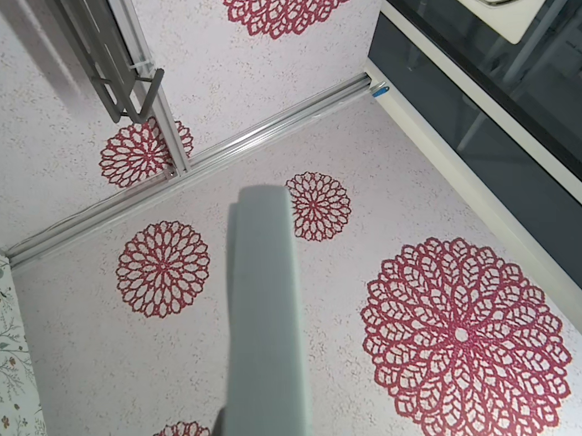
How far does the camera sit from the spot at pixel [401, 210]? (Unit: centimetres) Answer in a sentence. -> The distance from the camera to the spot at pixel [401, 210] is 87.4 centimetres.
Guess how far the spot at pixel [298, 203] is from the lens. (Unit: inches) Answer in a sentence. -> The spot at pixel [298, 203] is at a depth of 34.4 inches.
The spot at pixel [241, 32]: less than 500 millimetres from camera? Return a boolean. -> False
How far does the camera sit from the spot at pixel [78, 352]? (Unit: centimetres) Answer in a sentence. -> In this image, the depth of the spot at pixel [78, 352] is roughly 72.9 centimetres.
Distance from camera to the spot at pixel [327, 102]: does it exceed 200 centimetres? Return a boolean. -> False
